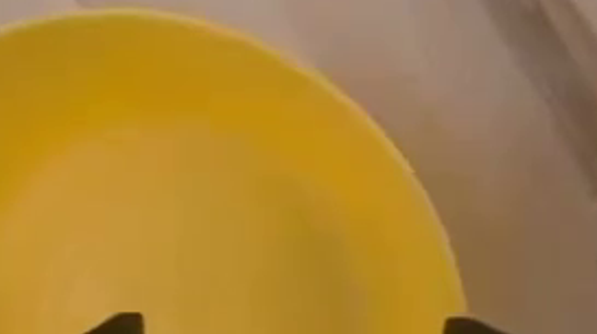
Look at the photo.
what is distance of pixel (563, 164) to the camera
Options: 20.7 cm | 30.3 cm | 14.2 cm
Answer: 14.2 cm
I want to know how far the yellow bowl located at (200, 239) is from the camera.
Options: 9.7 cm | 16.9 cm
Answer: 16.9 cm
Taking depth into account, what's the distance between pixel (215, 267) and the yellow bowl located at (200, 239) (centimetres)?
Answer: 0.8 cm.
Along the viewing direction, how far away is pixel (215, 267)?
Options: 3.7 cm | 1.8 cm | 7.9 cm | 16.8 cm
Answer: 16.8 cm
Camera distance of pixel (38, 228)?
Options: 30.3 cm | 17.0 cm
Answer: 17.0 cm
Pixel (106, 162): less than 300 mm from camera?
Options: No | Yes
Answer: Yes
